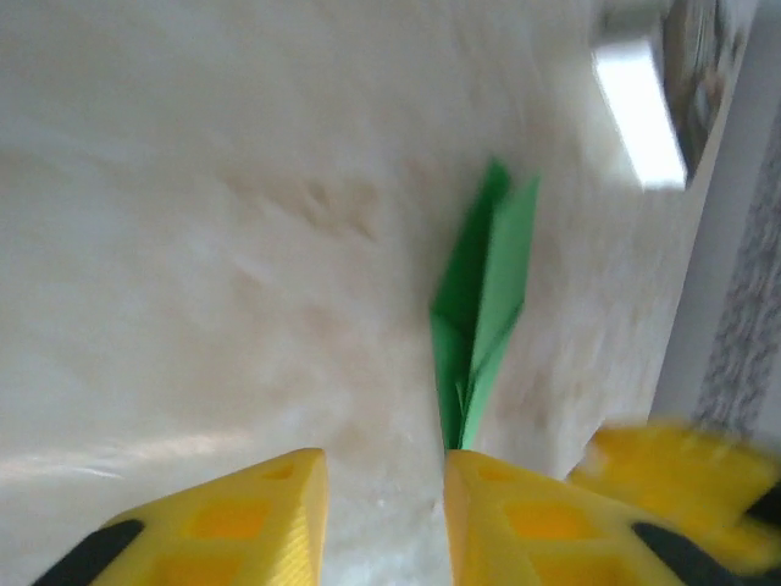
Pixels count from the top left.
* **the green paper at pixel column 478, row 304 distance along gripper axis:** 19 centimeters.
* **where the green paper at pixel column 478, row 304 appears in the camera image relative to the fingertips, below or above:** Above.
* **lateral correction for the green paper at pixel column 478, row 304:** Right.
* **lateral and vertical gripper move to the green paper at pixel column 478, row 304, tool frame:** 6 centimeters right, 6 centimeters down.
